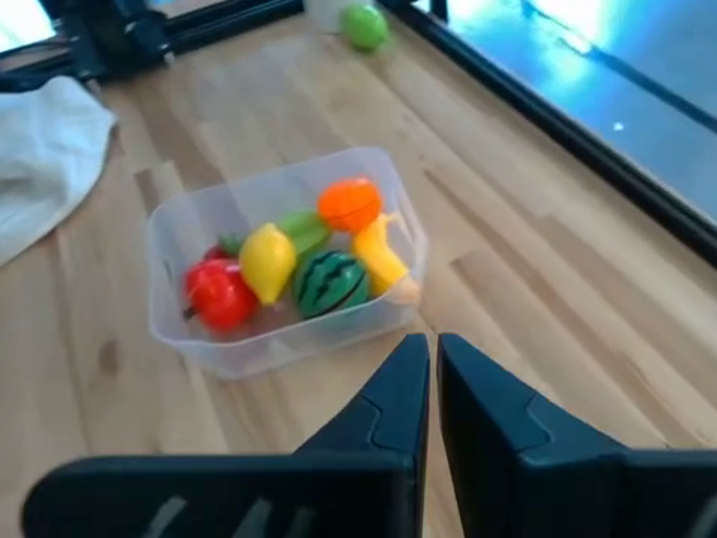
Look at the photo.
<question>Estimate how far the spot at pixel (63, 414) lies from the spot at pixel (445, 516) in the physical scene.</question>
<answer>~11.8 inches</answer>
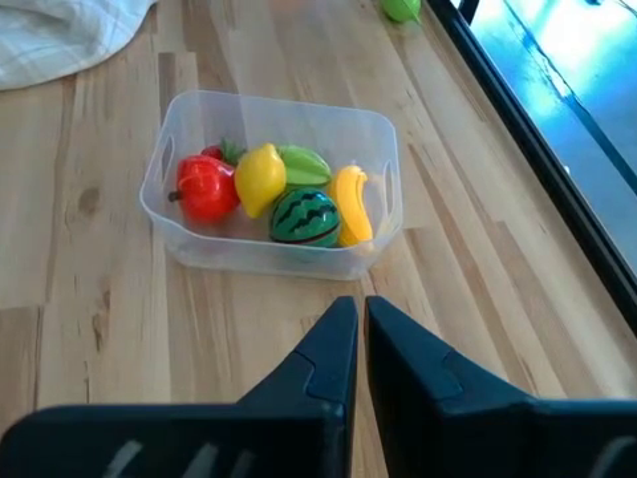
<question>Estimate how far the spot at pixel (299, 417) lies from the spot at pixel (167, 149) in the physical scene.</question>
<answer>~14.7 inches</answer>
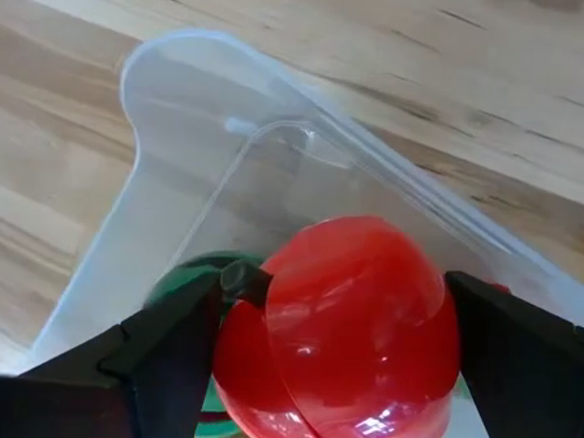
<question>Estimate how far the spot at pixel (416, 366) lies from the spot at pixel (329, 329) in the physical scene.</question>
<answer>~0.7 inches</answer>
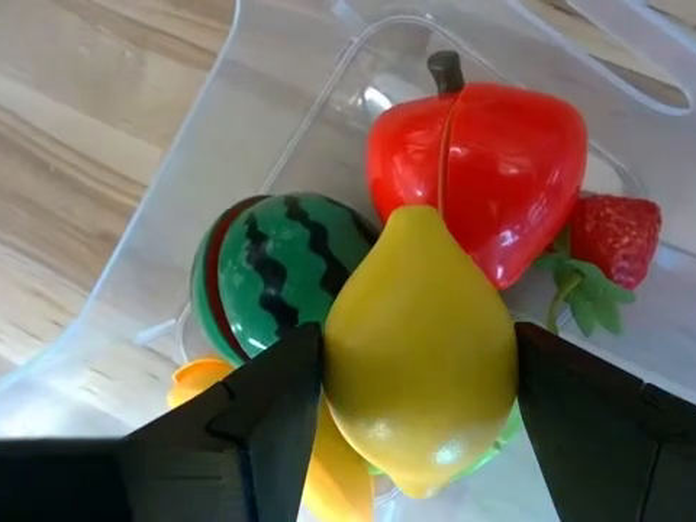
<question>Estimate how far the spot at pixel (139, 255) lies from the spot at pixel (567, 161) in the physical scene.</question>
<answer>~7.1 inches</answer>
